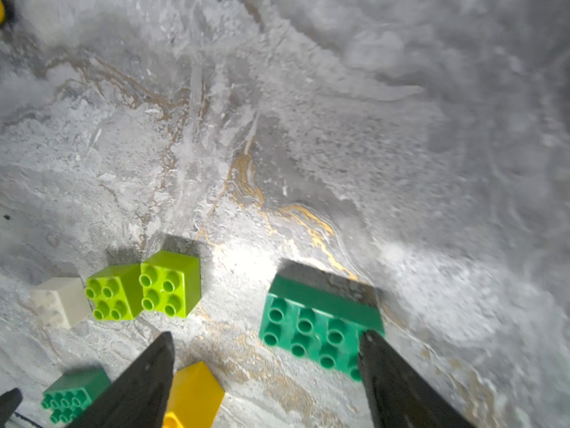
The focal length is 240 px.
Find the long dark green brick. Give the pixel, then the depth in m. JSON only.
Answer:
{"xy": [316, 326], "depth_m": 0.131}

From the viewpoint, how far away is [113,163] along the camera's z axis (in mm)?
153

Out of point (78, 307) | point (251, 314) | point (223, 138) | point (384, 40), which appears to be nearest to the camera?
point (384, 40)

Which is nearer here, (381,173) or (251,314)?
(381,173)

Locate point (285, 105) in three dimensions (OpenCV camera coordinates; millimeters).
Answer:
(0, -52, 122)

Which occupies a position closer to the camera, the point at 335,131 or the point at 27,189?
the point at 335,131

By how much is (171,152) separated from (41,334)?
23.2 centimetres

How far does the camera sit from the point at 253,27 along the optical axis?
0.116 m

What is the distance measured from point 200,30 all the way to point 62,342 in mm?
280

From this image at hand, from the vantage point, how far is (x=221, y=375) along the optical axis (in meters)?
0.184

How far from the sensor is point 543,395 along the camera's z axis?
0.137 meters

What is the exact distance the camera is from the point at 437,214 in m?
0.123

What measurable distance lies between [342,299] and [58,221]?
0.216 meters

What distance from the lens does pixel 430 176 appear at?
119 mm

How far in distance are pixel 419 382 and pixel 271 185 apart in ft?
0.325

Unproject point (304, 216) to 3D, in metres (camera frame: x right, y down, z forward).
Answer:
(0.010, 0.001, 0.136)

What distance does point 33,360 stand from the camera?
23.0 centimetres

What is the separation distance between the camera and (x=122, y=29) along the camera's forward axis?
0.128 metres
